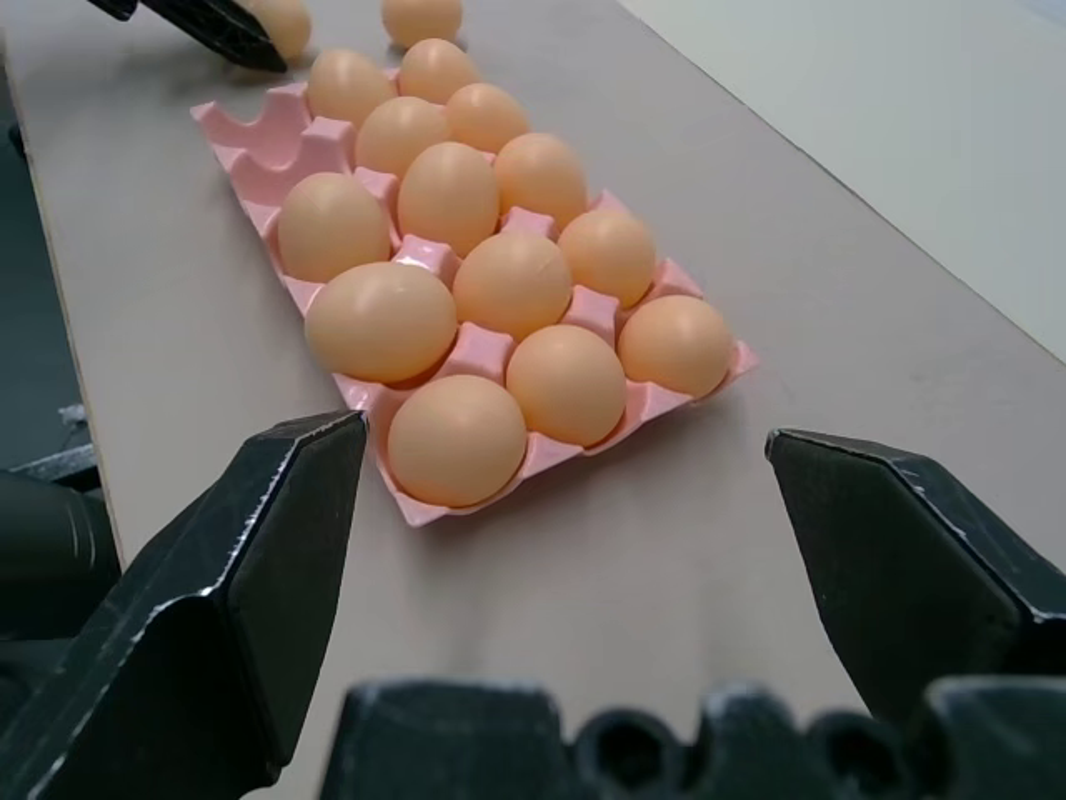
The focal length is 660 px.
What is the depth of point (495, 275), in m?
0.23
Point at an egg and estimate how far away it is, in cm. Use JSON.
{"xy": [457, 434], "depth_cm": 19.0}
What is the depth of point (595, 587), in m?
0.20
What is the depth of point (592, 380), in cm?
20.8
